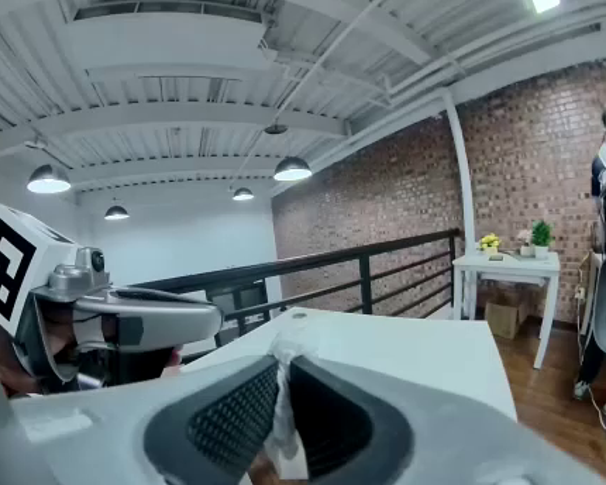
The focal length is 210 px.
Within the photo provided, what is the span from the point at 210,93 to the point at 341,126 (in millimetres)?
2167

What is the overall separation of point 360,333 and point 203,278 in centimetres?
72.1

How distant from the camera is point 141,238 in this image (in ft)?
15.14

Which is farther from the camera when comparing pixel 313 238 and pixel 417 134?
pixel 313 238

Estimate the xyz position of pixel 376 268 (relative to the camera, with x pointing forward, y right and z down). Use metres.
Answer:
(3.436, 1.227, 0.427)

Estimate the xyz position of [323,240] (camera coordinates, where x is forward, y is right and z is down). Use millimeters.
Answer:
(4563, 440, -45)

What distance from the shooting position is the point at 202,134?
317.8 cm

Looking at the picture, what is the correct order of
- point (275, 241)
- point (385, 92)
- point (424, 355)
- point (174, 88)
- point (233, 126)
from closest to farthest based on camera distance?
point (424, 355) → point (174, 88) → point (385, 92) → point (233, 126) → point (275, 241)

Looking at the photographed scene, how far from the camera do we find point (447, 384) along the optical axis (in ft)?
1.23

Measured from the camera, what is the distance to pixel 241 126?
2662mm

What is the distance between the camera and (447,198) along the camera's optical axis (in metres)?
2.30

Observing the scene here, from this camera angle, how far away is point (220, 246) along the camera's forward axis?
222.88 inches

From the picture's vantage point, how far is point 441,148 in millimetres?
2250

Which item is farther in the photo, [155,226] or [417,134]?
[155,226]

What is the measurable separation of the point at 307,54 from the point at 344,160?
82.38 inches

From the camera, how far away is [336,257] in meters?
1.30

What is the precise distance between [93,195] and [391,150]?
6654 millimetres

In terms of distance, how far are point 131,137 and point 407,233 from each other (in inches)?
176.09

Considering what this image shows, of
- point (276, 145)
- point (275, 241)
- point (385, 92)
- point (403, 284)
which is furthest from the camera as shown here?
point (275, 241)

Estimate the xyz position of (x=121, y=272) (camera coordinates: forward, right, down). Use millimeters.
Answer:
(4298, -4571, 751)

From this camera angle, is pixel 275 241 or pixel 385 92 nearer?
pixel 385 92

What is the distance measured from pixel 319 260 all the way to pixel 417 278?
2186mm

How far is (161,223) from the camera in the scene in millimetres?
4873
